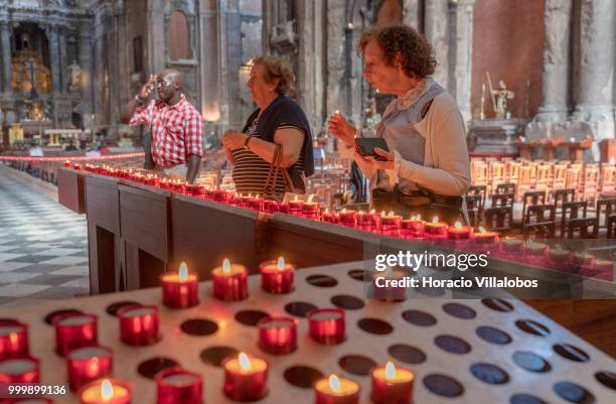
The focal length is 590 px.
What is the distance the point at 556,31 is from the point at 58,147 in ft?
75.6

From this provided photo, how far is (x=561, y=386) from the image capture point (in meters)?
1.09

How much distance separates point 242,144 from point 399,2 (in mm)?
17978

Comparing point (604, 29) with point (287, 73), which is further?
point (604, 29)

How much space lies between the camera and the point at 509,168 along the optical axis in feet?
34.8

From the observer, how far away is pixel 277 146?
134 inches

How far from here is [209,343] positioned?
115 cm

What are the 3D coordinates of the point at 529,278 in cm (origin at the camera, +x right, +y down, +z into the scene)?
(55, 19, 146)

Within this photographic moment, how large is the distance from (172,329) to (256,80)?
255 centimetres

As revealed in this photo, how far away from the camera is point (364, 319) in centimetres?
129

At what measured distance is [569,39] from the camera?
15.0m

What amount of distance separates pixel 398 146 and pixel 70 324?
75.4 inches

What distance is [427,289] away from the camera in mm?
1436

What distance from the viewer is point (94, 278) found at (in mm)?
5270

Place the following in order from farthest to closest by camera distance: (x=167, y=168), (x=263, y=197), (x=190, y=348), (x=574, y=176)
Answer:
1. (x=574, y=176)
2. (x=167, y=168)
3. (x=263, y=197)
4. (x=190, y=348)

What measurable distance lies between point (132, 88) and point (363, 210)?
106 ft

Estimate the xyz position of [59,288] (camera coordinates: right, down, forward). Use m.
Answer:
(-2.44, 0.85, 5.78)

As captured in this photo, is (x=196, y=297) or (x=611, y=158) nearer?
(x=196, y=297)

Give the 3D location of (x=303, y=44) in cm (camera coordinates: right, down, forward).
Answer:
(-17, -576, 2156)

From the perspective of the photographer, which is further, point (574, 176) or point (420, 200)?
point (574, 176)

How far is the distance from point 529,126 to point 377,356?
16.0m

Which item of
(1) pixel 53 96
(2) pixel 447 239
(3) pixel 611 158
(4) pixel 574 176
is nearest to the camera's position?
(2) pixel 447 239

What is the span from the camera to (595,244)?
187 cm
